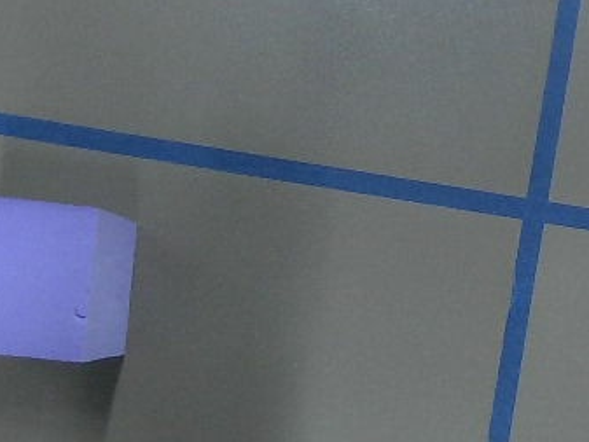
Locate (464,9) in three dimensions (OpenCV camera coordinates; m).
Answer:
(0.079, -0.098, 0.379)

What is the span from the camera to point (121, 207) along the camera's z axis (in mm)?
379

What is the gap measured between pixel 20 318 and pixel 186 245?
86mm

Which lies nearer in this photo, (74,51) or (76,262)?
(76,262)

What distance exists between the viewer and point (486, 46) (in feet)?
1.235

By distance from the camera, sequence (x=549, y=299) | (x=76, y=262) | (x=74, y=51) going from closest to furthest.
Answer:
(x=76, y=262) < (x=549, y=299) < (x=74, y=51)

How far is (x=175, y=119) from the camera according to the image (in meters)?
0.381

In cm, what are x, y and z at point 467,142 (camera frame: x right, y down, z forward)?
(8.0, -3.6, 37.2)

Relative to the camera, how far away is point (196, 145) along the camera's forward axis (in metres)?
0.379

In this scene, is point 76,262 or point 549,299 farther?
point 549,299

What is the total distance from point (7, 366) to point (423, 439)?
0.193m

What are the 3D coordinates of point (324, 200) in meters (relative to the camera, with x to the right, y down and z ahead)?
(0.014, -0.010, 0.374)

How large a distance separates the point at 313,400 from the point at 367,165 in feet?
0.366

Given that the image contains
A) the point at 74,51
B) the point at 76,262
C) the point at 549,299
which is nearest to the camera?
the point at 76,262

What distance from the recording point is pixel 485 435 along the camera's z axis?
14.11 inches

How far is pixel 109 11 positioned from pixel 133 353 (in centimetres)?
15.8

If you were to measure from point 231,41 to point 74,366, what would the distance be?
6.53 inches

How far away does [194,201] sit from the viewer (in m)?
0.377

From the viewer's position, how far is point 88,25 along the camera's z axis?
388 mm

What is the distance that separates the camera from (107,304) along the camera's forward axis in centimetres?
33.9

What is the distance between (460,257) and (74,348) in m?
0.173

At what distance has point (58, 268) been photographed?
316mm

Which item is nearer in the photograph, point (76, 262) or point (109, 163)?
point (76, 262)
